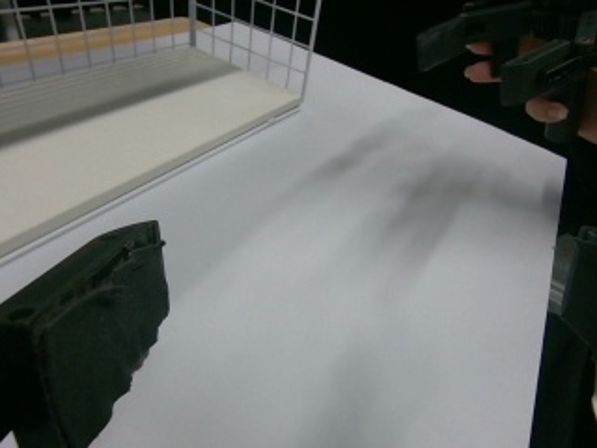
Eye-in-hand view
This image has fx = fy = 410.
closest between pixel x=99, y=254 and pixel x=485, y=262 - Pixel x=99, y=254
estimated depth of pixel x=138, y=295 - 8 cm
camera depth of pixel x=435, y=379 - 21 cm
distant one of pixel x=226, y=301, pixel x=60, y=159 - Pixel x=60, y=159
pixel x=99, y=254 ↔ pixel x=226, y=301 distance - 16 cm
